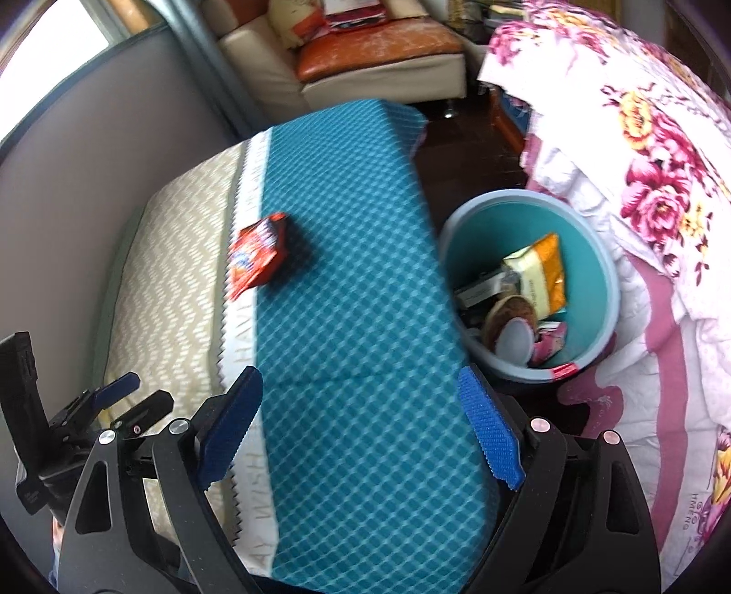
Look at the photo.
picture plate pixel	Picture plate not found.
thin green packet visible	NO.
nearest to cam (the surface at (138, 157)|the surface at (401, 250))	surface at (401, 250)
